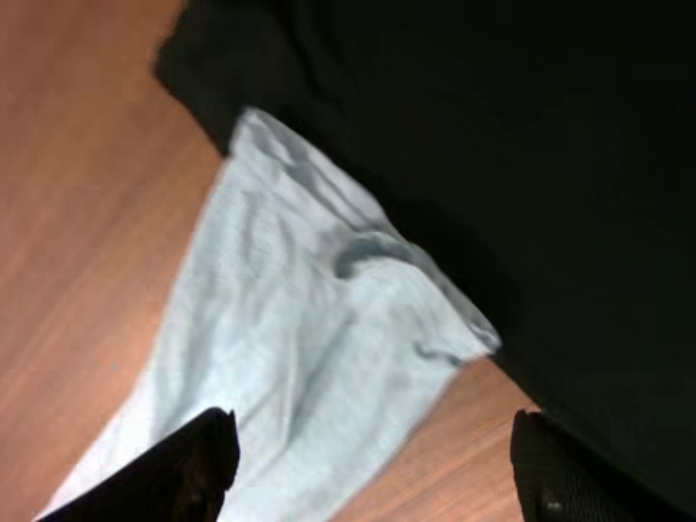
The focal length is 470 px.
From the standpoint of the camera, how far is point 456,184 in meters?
0.248

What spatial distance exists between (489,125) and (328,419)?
0.200m

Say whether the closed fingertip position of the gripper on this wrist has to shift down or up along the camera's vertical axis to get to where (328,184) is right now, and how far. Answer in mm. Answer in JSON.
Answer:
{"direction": "up", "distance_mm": 77}

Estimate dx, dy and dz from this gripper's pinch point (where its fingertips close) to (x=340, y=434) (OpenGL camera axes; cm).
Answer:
(-1.0, -7.5, -20.3)

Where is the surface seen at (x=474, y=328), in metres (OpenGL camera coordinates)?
(0.066, -0.035, -0.242)

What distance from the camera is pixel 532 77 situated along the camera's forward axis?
0.226 meters

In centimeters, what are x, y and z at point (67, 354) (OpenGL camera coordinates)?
(-22.9, -7.6, -39.5)

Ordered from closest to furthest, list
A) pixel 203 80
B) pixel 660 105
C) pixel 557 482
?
pixel 557 482 → pixel 660 105 → pixel 203 80

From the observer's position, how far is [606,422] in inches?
9.13

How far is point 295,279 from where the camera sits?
0.972 ft

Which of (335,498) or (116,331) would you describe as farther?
(116,331)

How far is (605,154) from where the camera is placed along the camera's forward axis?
217mm

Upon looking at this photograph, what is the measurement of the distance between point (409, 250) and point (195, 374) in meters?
0.191

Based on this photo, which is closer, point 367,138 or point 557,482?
point 557,482

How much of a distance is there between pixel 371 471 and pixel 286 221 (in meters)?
0.163

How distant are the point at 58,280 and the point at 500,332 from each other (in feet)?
1.133

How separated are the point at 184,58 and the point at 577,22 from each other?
8.97 inches

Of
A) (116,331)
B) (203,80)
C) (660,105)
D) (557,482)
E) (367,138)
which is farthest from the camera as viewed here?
(116,331)

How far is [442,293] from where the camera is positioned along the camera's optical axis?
24.0 centimetres

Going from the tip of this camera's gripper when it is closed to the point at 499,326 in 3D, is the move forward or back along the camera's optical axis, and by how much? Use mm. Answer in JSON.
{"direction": "forward", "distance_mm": 154}

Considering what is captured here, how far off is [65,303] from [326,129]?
0.268m

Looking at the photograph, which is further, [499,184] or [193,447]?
[499,184]

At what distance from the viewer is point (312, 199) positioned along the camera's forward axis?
265 millimetres

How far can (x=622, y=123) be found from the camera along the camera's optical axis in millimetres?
212

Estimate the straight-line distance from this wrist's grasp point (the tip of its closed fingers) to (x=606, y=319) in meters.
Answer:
0.180

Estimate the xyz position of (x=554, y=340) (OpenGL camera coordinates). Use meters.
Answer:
(0.107, -0.041, -0.237)

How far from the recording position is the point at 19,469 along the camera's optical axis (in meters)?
0.439
